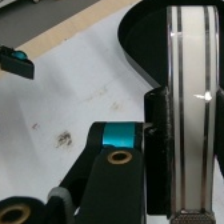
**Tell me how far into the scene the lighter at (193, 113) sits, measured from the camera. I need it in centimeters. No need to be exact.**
9cm or so.

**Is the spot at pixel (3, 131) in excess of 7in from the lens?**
Yes

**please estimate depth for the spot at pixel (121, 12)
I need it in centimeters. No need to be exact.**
It's 49cm away.

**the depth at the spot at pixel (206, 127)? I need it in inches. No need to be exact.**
That's 4in.

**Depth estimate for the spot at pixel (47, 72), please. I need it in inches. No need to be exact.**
The camera is 18in from the spot at pixel (47, 72).

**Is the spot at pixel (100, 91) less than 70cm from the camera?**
Yes

